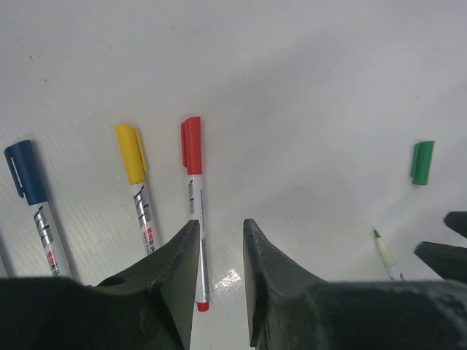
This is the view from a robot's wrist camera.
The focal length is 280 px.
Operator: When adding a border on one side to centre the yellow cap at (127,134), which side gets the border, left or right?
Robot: left
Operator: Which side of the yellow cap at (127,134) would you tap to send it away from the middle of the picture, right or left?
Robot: right
